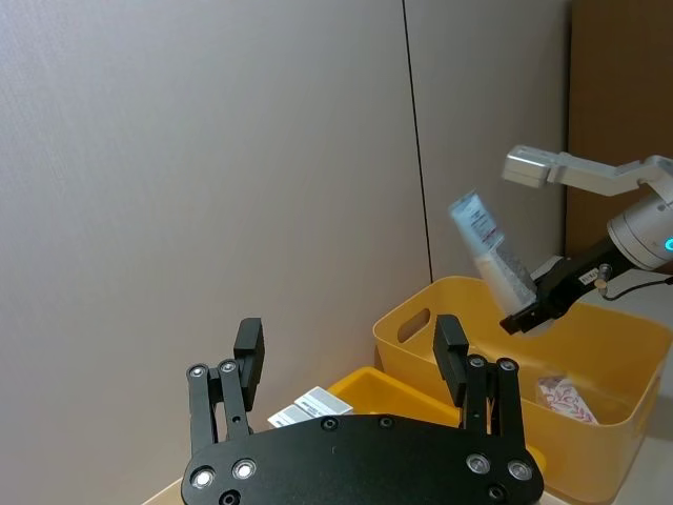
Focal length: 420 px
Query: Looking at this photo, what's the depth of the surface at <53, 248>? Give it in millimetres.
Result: 316
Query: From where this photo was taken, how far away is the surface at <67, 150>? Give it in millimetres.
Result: 311
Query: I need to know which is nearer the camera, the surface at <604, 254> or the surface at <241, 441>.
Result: surface at <241, 441>
